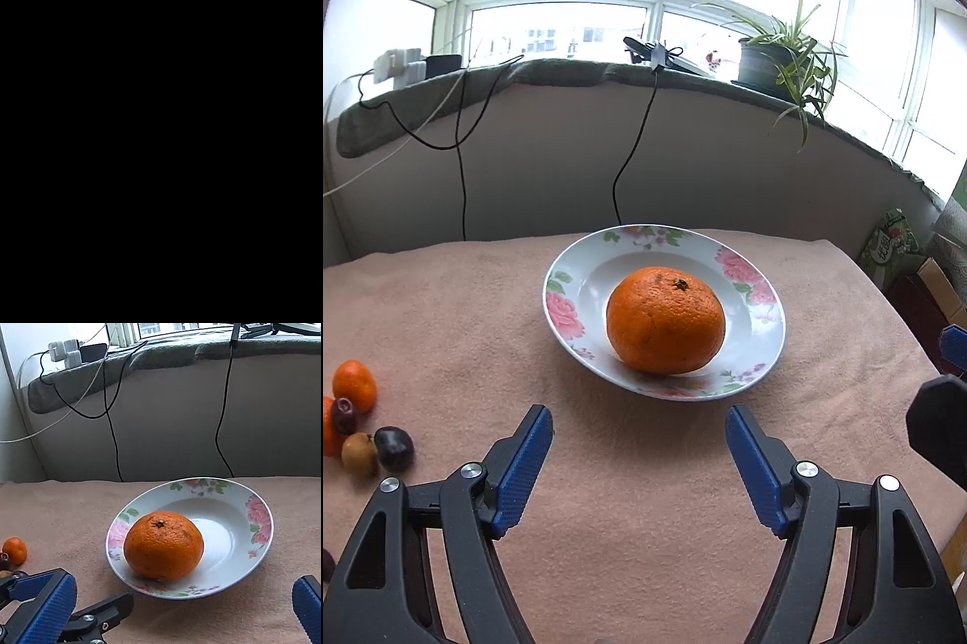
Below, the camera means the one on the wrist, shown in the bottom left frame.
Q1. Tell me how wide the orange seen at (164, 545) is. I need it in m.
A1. 0.074

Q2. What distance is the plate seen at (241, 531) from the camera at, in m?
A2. 0.285

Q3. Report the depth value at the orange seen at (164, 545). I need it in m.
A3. 0.223

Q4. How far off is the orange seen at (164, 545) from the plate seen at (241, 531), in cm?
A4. 10.0

